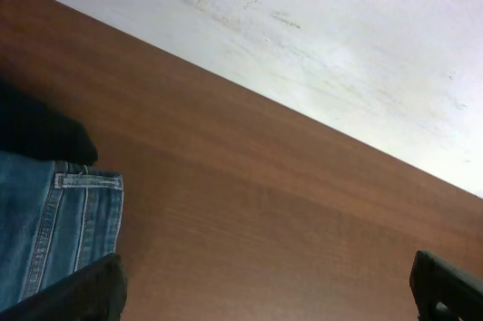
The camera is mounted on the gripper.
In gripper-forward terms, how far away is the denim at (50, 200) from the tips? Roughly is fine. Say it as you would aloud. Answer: fifteen centimetres
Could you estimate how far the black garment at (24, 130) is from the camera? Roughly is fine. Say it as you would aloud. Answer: thirty-one centimetres
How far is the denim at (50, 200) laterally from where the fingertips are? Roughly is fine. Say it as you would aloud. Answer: left nineteen centimetres
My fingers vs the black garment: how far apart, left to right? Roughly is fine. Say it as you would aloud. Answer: left twenty-six centimetres
